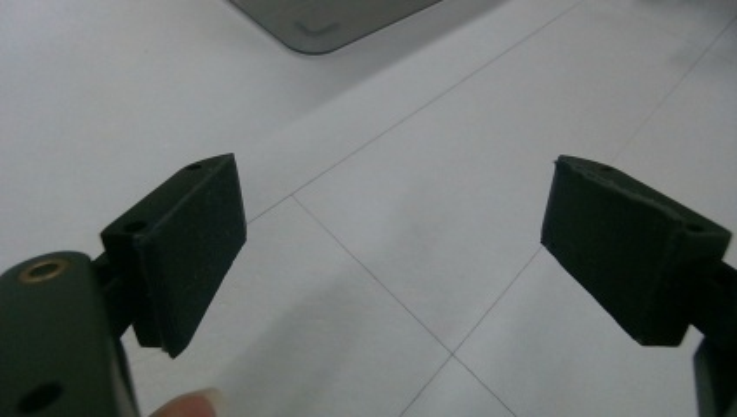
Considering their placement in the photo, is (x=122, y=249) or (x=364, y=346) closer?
(x=122, y=249)

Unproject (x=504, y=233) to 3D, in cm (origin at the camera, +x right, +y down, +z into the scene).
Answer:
(6.1, 1.1, 16.9)

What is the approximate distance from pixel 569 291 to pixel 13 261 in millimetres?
216

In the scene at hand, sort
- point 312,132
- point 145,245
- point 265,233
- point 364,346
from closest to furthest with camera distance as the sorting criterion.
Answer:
point 145,245 < point 364,346 < point 265,233 < point 312,132

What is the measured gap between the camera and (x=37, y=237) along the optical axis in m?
0.144

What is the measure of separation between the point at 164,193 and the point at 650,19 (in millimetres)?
371

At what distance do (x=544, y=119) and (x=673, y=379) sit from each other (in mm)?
139

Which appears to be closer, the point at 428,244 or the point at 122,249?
the point at 122,249

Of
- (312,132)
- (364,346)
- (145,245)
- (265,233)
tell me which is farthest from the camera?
(312,132)

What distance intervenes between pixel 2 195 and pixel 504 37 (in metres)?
0.287

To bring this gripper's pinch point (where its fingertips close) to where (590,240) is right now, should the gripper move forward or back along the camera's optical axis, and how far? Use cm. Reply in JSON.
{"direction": "back", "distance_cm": 2.4}

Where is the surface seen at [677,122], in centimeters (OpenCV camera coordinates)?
(18.7, -5.3, 22.7)

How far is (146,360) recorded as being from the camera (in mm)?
125

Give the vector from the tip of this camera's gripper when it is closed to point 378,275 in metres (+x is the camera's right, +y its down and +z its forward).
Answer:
(-0.001, 0.031, 0.043)

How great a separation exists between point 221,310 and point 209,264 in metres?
0.059

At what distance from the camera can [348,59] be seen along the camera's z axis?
0.224 meters

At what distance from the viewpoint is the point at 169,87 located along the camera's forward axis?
0.196 metres

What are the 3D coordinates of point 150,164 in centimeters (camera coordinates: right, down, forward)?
(-9.8, -2.0, 16.8)

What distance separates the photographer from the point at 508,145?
201mm

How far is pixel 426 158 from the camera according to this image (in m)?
0.189

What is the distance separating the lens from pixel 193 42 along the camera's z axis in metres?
0.218

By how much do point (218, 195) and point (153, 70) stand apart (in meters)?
0.156

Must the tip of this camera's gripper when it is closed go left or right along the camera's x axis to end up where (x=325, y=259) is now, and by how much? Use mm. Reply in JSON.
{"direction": "left", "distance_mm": 22}

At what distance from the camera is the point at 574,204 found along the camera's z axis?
8.8 cm

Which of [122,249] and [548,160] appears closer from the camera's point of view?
[122,249]

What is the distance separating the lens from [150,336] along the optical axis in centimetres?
7.2

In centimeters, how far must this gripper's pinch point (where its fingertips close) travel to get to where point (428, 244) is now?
6.1
